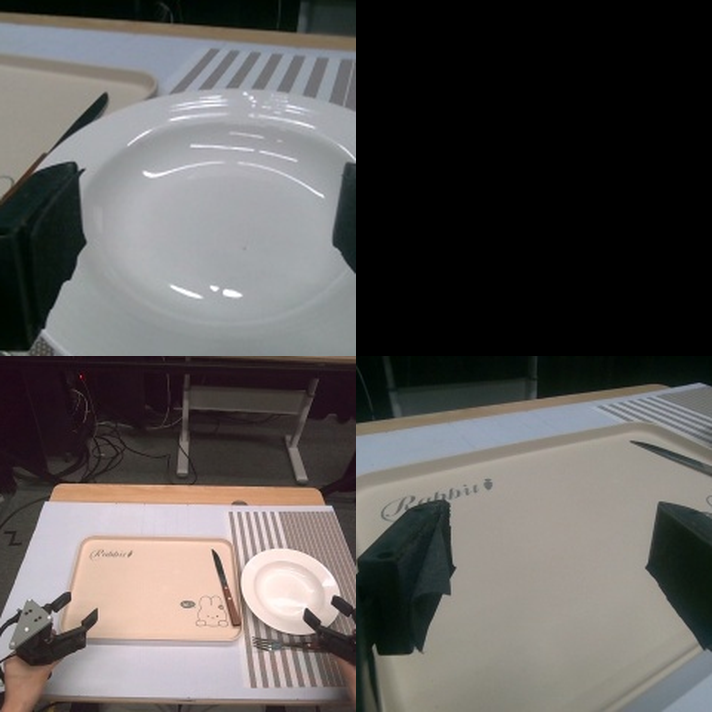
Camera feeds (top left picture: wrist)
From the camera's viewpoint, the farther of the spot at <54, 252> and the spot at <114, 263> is the spot at <114, 263>.
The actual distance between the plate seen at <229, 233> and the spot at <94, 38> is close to 14.3 inches.
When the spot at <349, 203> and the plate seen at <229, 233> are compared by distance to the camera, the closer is the spot at <349, 203>.
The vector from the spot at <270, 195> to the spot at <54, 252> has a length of 6.6 inches.
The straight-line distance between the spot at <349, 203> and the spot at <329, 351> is 2.6 inches.
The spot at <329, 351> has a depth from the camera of 5.2 inches.
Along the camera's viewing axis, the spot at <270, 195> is 8.9 inches out.
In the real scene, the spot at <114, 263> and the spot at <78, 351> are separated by 2.3 inches, point to point.
